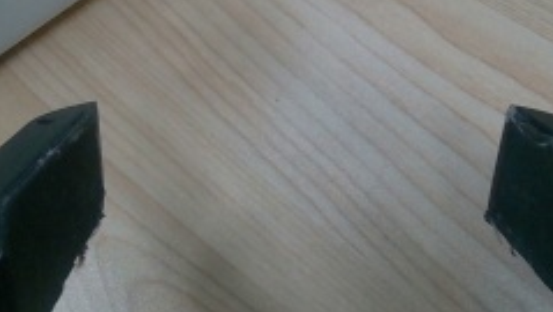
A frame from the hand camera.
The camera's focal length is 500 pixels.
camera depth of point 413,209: 13.0 cm.
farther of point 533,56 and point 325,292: Point 533,56.
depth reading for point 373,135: 13.9 cm.
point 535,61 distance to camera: 14.7 cm.
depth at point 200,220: 13.1 cm.
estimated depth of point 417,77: 14.7 cm.
